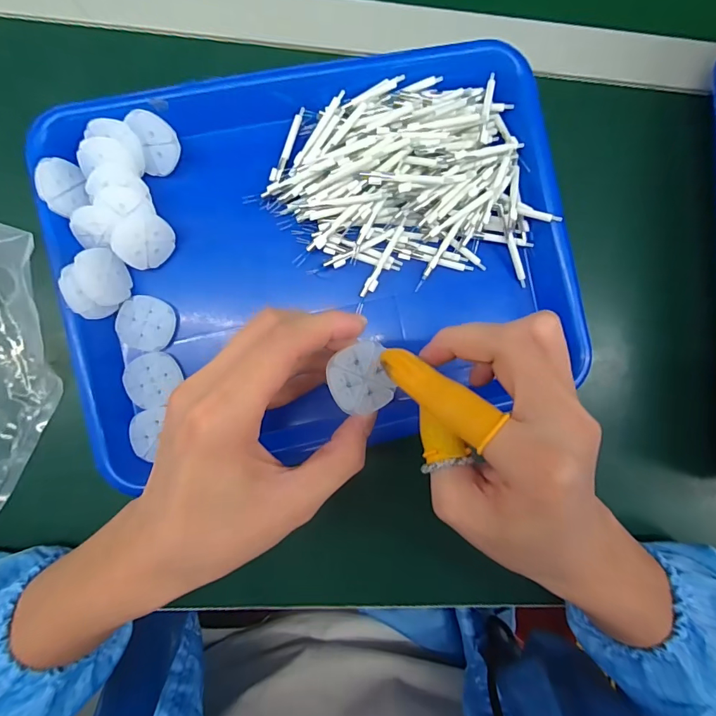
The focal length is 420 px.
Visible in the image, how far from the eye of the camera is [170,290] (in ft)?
0.934

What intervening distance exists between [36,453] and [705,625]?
425 mm

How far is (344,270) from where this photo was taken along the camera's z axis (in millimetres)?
292

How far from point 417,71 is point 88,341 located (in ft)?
0.900

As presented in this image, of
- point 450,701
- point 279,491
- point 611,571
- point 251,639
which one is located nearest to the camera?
point 279,491

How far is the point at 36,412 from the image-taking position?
0.924 ft

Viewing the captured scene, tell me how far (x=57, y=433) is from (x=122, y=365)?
67 mm

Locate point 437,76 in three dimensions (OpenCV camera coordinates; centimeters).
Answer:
(5.4, -19.1, 28.7)

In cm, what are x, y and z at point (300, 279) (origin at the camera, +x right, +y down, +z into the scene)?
(-4.0, -5.5, 29.2)

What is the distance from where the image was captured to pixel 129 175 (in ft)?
0.856

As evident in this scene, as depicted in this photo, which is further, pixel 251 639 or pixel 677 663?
pixel 251 639

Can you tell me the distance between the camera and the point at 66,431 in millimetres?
287

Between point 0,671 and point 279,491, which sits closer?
point 279,491

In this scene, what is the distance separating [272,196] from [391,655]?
0.389 meters

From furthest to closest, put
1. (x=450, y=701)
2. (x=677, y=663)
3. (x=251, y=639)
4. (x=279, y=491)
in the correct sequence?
(x=251, y=639) → (x=450, y=701) → (x=677, y=663) → (x=279, y=491)

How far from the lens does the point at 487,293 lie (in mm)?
313

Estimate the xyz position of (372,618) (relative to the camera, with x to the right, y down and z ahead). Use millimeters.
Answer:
(14, 247, 400)

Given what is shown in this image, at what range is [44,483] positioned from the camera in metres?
0.286

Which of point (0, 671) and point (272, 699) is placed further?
point (272, 699)

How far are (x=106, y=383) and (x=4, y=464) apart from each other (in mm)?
93

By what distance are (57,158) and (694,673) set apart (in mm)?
472

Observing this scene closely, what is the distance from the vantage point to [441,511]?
0.660 ft

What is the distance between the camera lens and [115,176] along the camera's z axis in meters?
0.259
